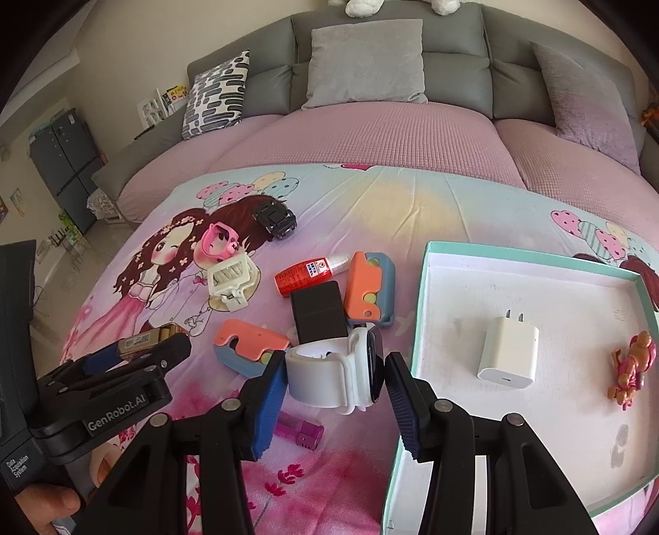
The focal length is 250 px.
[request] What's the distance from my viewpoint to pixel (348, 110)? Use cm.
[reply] Depth: 56.6 cm.
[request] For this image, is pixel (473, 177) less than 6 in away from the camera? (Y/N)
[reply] N.
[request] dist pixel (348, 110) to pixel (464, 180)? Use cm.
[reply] ~45.4 cm
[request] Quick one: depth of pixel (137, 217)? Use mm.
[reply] Estimated at 859 mm.
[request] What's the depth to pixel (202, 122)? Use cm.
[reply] 80.8 cm.
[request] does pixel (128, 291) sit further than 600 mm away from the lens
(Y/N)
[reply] N.
